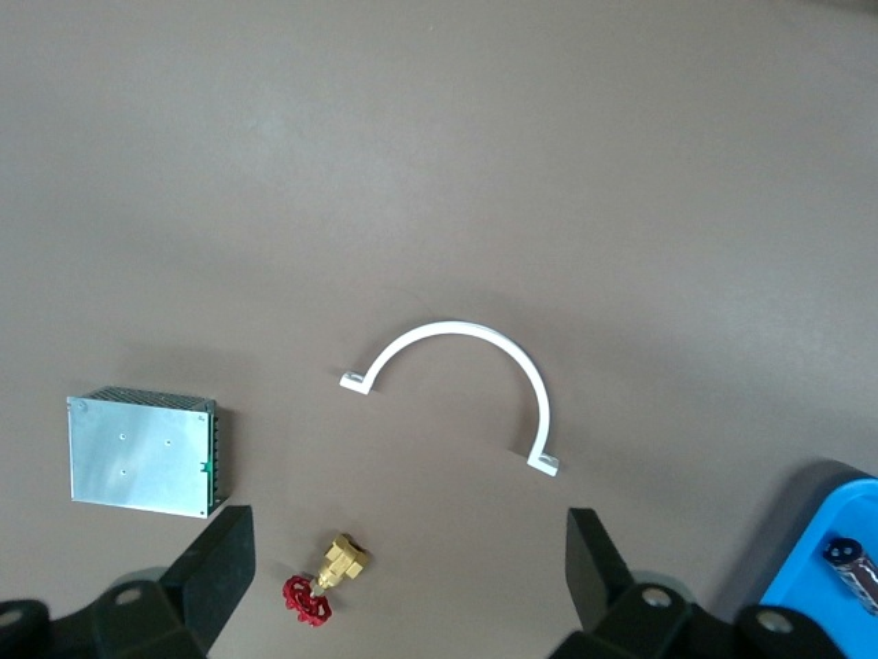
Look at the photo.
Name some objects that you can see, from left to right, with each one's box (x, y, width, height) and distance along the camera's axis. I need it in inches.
1. silver metal power supply: [67, 387, 155, 131], 18.2 in
2. brass valve: [311, 534, 59, 62], 18.9 in
3. blue plastic bin: [761, 478, 117, 181], 18.3 in

